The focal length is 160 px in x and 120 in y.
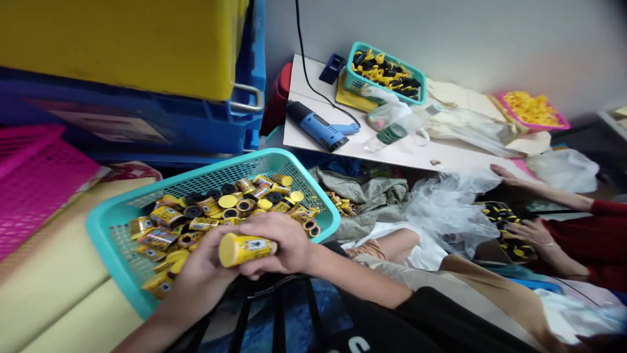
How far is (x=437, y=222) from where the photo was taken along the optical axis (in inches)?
25.51

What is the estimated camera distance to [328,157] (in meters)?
0.702

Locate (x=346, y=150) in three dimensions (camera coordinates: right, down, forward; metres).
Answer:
(0.113, -0.117, 0.569)

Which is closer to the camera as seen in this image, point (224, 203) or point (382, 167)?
point (224, 203)

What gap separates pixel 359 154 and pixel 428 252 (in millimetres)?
579

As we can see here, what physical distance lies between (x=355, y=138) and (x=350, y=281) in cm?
53.5

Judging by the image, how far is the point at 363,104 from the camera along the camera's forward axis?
26.65 inches

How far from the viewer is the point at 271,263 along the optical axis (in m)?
0.158

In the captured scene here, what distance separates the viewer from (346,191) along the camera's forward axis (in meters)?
0.675

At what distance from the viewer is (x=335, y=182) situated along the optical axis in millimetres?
664

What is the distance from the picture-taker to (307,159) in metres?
0.724

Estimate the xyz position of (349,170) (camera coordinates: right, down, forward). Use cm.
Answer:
(15.5, -3.2, 71.2)

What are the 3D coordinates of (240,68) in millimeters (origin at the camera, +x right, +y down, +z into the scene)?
(-114, -221, 249)

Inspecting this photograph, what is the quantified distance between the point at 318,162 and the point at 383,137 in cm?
29.0

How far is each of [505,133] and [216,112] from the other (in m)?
1.231

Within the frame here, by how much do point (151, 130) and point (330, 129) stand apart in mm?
391

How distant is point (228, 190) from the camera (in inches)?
13.10

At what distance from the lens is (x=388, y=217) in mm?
692

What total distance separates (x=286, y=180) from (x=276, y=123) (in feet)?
1.706
